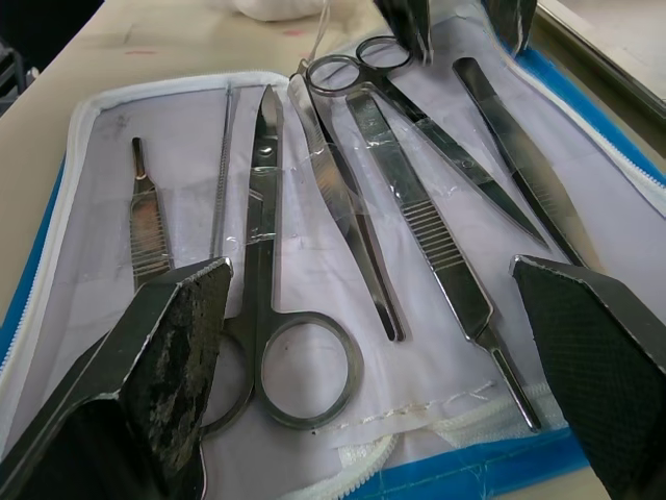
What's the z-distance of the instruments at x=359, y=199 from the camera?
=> 12.1 centimeters
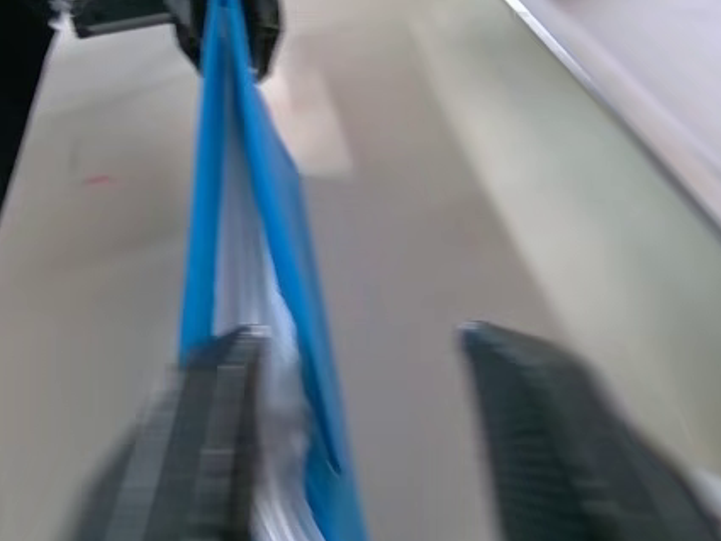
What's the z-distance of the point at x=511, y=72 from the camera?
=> 28.2 centimeters
